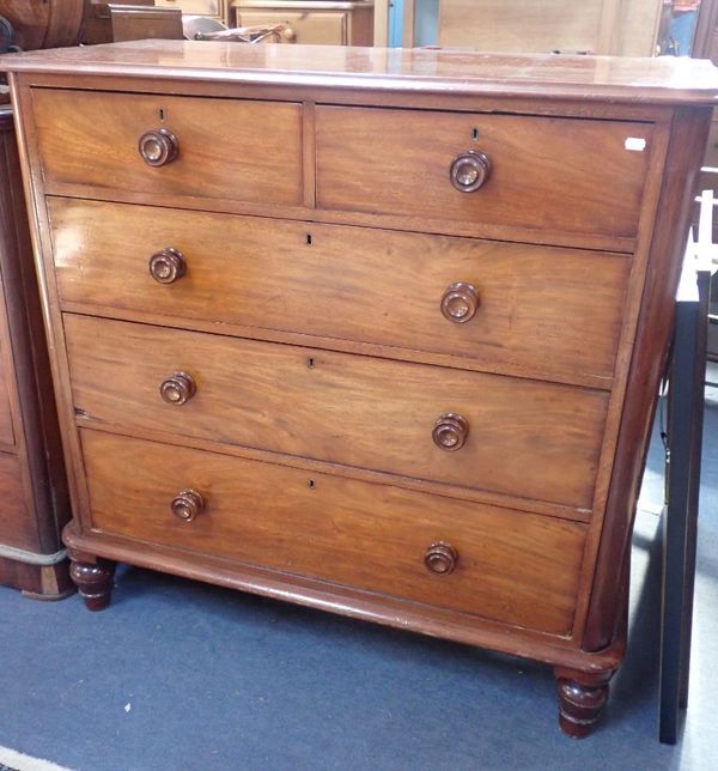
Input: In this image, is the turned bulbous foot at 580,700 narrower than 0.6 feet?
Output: Yep
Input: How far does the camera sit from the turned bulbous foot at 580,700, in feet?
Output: It's 7.8 feet away.
